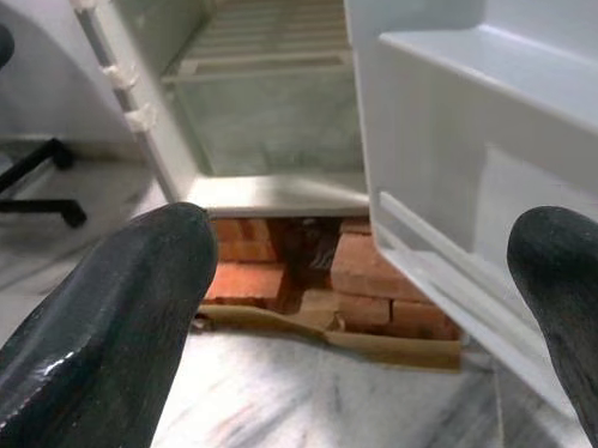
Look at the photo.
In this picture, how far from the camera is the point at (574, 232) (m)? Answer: 0.081m.
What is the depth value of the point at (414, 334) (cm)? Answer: 87.6cm.
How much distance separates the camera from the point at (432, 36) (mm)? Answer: 457mm.
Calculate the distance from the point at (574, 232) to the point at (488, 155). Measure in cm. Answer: 43.3cm.
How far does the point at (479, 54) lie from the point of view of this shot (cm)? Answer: 41.7cm.
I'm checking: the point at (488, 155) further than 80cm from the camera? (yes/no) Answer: No.
